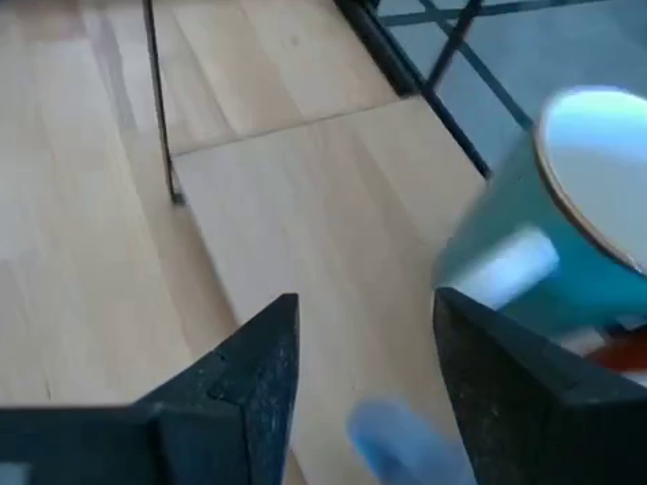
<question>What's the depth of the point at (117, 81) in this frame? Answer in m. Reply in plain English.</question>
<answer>The camera is 0.343 m from the point at (117, 81).</answer>
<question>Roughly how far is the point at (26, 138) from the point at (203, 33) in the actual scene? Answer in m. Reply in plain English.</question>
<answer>roughly 0.173 m</answer>
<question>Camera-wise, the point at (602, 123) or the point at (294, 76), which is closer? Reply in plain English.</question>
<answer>I'd say the point at (602, 123).</answer>
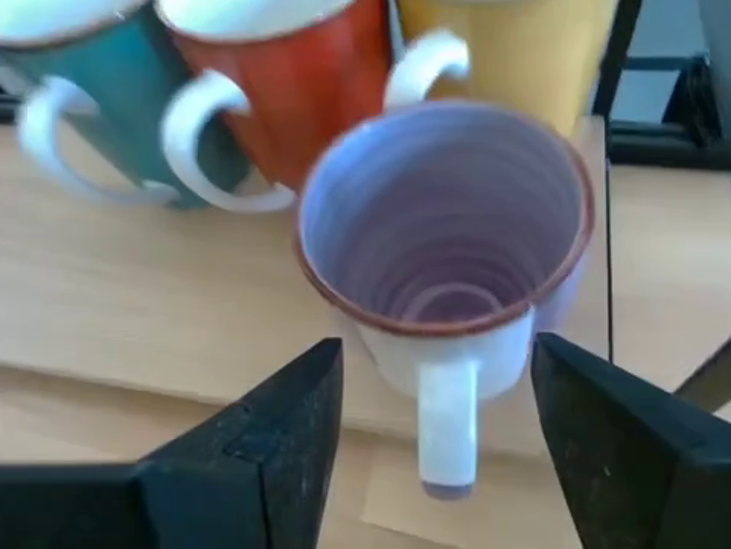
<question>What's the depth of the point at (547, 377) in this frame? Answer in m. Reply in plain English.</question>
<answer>The camera is 0.097 m from the point at (547, 377).</answer>
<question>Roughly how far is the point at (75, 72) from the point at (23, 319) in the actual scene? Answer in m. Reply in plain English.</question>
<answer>roughly 0.150 m</answer>
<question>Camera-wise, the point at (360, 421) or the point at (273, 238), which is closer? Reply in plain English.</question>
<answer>I'd say the point at (360, 421).</answer>
